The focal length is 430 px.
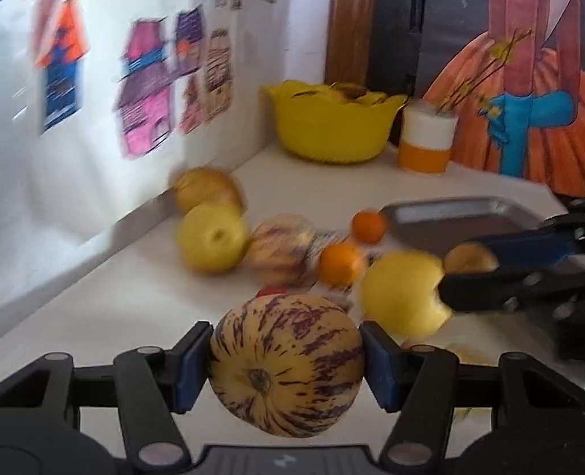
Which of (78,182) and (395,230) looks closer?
(78,182)

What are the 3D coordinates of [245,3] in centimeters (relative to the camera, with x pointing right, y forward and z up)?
(-5.5, 44.6, 27.7)

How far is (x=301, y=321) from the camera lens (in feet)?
0.390

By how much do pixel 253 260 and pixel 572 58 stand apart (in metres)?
0.891

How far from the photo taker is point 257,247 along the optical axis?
0.280 meters

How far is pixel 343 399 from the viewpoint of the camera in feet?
0.375

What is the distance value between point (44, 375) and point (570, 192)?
1077 millimetres

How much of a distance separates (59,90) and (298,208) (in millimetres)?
268

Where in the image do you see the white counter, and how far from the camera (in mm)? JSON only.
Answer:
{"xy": [120, 312], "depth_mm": 232}

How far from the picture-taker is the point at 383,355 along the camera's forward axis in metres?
0.108

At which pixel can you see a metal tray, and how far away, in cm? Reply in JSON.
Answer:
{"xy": [454, 218], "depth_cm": 44.1}

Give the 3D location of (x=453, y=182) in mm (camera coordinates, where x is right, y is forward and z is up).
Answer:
(226, 563, 77)

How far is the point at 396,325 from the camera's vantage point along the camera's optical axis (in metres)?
0.240

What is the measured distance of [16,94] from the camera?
17.8 centimetres

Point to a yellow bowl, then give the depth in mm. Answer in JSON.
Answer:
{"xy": [327, 127], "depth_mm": 526}

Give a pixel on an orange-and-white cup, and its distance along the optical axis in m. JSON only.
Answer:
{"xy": [425, 139], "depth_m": 0.546}

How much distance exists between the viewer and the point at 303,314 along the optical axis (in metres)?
0.121

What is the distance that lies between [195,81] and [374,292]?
0.807 feet

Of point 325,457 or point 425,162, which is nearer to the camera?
point 325,457

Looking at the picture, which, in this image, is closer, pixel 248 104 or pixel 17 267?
pixel 17 267

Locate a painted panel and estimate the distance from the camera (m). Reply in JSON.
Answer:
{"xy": [538, 31], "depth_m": 0.724}

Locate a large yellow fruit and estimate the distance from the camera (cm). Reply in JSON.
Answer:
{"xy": [401, 292], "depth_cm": 23.7}

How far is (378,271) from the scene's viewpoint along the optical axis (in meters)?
0.249
